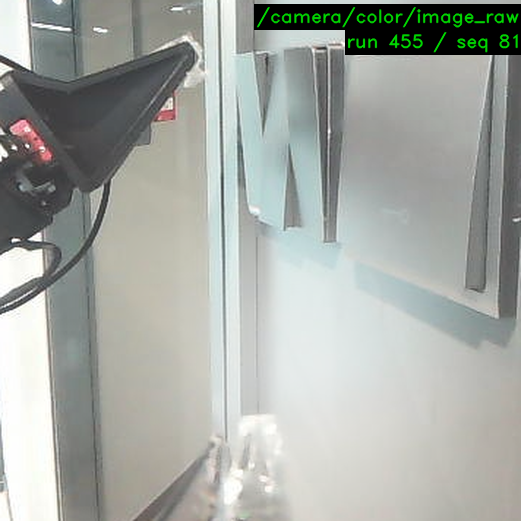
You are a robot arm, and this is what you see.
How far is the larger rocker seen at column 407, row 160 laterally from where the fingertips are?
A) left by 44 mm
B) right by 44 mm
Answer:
B
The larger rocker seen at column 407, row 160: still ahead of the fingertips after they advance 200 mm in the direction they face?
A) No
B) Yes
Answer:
A
